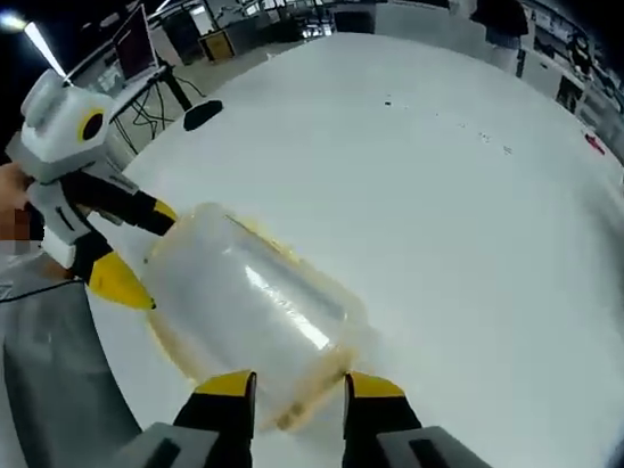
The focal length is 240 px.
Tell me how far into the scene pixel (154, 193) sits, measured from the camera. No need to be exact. Approximately 0.36 m.
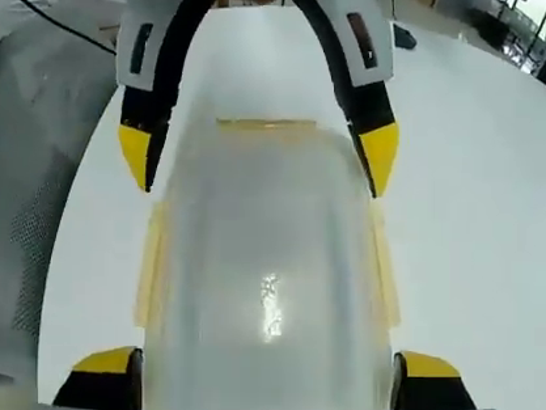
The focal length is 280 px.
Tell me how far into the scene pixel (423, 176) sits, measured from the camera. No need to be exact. Approximately 0.25 m.
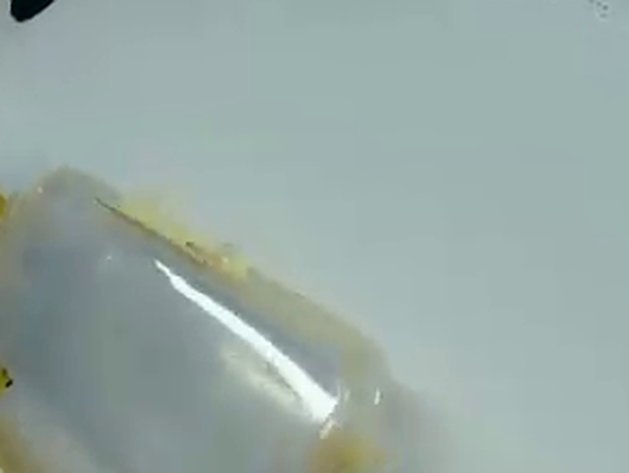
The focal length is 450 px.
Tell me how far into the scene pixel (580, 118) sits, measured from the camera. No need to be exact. Approximately 0.24 m.
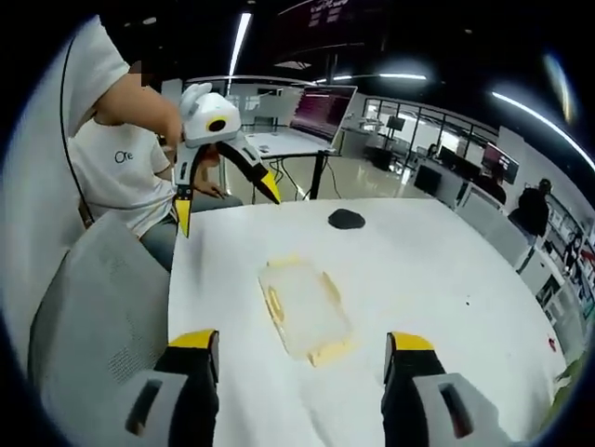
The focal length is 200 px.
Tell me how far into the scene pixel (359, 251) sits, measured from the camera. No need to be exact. Approximately 0.44 m.
